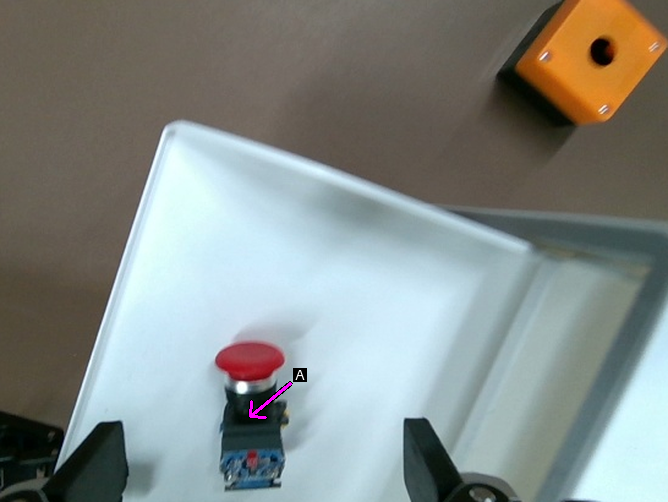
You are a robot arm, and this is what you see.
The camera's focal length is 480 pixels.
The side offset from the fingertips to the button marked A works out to 0.5 inches left.
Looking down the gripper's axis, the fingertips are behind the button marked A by 3.7 inches.
